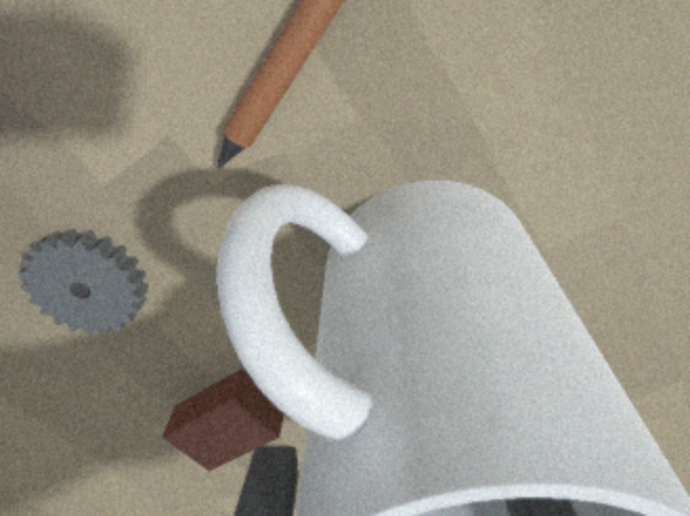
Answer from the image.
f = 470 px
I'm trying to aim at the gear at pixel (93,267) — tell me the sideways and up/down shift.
10.1 cm to the left, then 0.6 cm up
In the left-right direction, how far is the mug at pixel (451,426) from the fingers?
0.6 cm to the right
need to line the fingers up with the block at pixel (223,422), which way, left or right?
left
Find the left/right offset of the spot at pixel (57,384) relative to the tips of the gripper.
14.0 cm to the left
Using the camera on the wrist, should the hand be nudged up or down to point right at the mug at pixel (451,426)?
up
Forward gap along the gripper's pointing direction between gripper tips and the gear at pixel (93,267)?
7.2 cm
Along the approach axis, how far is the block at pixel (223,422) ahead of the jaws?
6.4 cm
